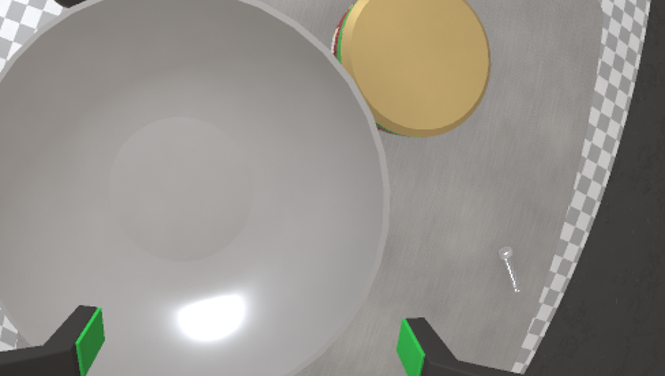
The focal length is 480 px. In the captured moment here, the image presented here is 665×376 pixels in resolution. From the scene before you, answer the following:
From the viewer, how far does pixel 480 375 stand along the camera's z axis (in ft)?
0.358

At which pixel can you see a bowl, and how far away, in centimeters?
(179, 191), 25.1 centimeters

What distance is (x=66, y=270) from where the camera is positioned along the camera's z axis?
0.226 meters

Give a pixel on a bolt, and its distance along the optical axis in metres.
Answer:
(510, 266), 0.296 metres

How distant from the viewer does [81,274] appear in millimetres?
232

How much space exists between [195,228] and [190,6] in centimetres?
12.0

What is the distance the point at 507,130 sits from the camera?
28.9 centimetres

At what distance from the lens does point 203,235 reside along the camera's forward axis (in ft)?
0.843

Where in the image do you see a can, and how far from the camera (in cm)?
(414, 55), 23.4 cm

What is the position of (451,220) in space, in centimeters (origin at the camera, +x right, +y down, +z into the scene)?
(7.4, 2.0, 28.9)

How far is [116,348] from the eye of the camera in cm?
22.4

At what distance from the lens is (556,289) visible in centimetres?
31.6

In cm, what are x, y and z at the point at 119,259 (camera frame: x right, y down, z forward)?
(-11.8, 4.2, 24.7)

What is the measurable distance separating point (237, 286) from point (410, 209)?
110mm

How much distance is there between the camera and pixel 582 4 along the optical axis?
28.9 centimetres
